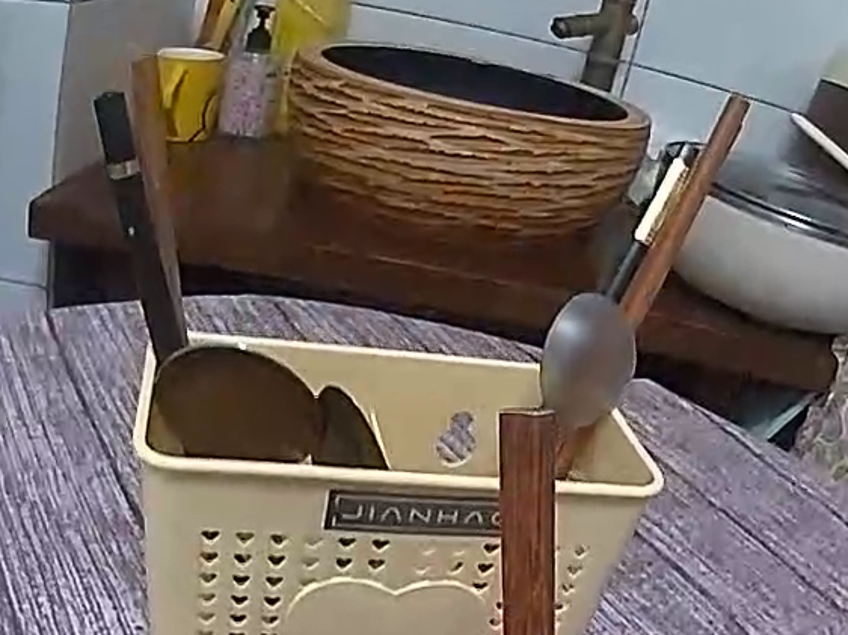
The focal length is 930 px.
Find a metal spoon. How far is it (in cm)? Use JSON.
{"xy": [589, 347], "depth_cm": 27.4}
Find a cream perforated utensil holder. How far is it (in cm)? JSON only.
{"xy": [374, 634], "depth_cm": 25.2}
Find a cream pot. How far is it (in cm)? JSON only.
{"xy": [789, 249], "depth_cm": 79.8}
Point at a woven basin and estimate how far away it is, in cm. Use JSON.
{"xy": [468, 159], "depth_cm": 78.3}
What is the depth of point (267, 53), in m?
0.990
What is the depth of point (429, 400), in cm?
29.2
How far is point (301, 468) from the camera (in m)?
0.217
